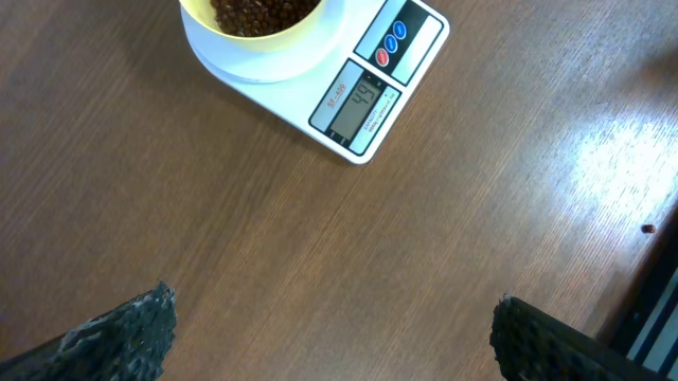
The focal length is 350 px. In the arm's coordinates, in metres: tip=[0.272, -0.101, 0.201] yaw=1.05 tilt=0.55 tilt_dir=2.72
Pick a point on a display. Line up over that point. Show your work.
Display: pixel (366, 93)
Going straight down, the gripper lands at: (353, 251)
Gap right in the image ≈ 0.011 m
Gap up in the image ≈ 0.135 m
Image right, in the arm's axes = (cos(yaw), sin(yaw)) = (cos(1.05), sin(1.05)) = (0.498, 0.867)
Image up, in the arm's axes = (-sin(yaw), cos(yaw)) = (-0.867, 0.498)
Move = gap right × image right + gap up × image up = 0.011 × (0.498, 0.867) + 0.135 × (-0.867, 0.498) = (-0.112, 0.077) m
Target = tip + move = (0.272, -0.101) + (-0.112, 0.077) = (0.160, -0.024) m
Distance to move = √((-0.112)² + 0.077²) = 0.136 m
Already lined up (within 0.02 m)? 0.136 ≥ 0.02, so no
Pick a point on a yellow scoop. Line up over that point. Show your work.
Yellow scoop: pixel (281, 40)
Going straight down, the gripper lands at: (353, 251)
Gap right in the image ≈ -0.051 m
Gap up in the image ≈ 0.156 m
Image right, in the arm's axes = (cos(yaw), sin(yaw)) = (cos(1.05), sin(1.05)) = (0.498, 0.867)
Image up, in the arm's axes = (-sin(yaw), cos(yaw)) = (-0.867, 0.498)
Move = gap right × image right + gap up × image up = -0.051 × (0.498, 0.867) + 0.156 × (-0.867, 0.498) = (-0.161, 0.033) m
Target = tip + move = (0.272, -0.101) + (-0.161, 0.033) = (0.111, -0.068) m
Distance to move = √((-0.161)² + 0.033²) = 0.164 m
Already lined up (within 0.02 m)? 0.164 ≥ 0.02, so no
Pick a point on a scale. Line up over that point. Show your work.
Scale: pixel (335, 84)
Going straight down, the gripper lands at: (353, 251)
Gap right in the image ≈ -0.016 m
Gap up in the image ≈ 0.143 m
Image right, in the arm's axes = (cos(yaw), sin(yaw)) = (cos(1.05), sin(1.05)) = (0.498, 0.867)
Image up, in the arm's axes = (-sin(yaw), cos(yaw)) = (-0.867, 0.498)
Move = gap right × image right + gap up × image up = -0.016 × (0.498, 0.867) + 0.143 × (-0.867, 0.498) = (-0.132, 0.057) m
Target = tip + move = (0.272, -0.101) + (-0.132, 0.057) = (0.140, -0.044) m
Distance to move = √((-0.132)² + 0.057²) = 0.144 m
Already lined up (within 0.02 m)? 0.144 ≥ 0.02, so no
